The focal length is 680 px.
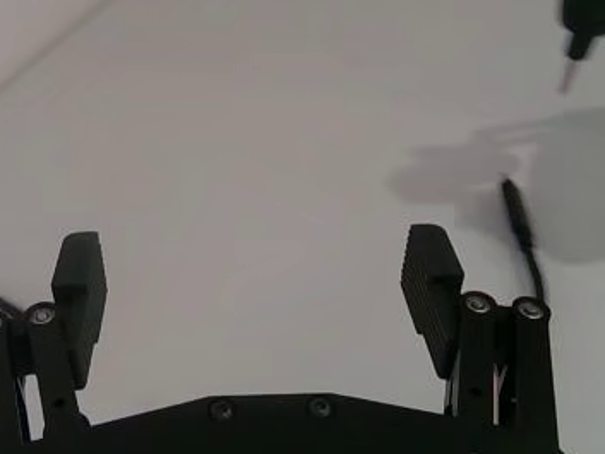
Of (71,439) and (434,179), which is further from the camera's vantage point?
(434,179)

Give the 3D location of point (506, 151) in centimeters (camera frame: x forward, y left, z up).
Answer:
(35.5, -10.3, 3.9)

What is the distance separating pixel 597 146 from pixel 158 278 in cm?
22.8

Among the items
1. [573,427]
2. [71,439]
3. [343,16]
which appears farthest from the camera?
[343,16]

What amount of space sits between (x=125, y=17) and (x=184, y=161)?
9.13 inches

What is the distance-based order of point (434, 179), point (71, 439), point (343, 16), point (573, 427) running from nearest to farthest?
point (71, 439) → point (573, 427) → point (434, 179) → point (343, 16)

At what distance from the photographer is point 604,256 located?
0.985ft

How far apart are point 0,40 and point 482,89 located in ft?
1.36

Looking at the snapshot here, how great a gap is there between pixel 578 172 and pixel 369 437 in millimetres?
259

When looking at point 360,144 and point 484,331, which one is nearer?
point 484,331

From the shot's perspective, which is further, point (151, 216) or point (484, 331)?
point (151, 216)

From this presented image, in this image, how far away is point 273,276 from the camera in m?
0.33

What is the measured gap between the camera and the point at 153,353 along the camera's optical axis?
312 mm

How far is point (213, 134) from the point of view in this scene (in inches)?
16.52

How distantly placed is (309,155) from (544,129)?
0.406 ft

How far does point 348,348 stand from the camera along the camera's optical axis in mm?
293

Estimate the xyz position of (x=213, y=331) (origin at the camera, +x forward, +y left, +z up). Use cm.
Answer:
(31.2, 4.2, -4.8)

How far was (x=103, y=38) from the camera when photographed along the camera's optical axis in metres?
0.55

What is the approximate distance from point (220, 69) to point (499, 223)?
24.0 centimetres

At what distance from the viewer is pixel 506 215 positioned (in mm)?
326

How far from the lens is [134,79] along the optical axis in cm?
49.1

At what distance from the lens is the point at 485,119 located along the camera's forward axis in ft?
1.23

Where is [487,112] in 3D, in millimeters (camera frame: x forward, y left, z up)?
(380, -100, 63)
